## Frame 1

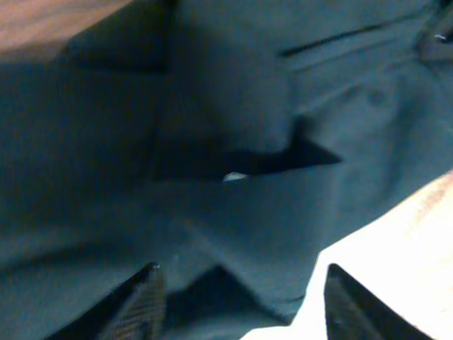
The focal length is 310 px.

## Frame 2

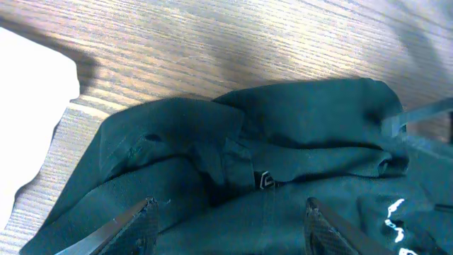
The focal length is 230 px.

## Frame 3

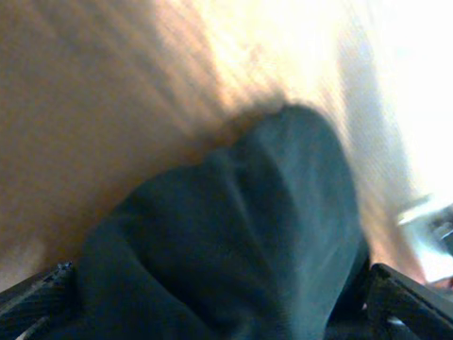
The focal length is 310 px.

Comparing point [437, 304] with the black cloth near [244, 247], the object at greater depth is the black cloth near [244, 247].
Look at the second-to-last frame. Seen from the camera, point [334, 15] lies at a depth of 285 mm.
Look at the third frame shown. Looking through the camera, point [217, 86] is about 179 mm away.
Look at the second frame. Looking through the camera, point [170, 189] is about 181 mm away.
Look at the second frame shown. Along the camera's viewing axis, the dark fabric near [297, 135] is 224 mm out.
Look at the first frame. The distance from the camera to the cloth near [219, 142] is 188 mm.
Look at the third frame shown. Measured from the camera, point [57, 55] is 121 mm away.
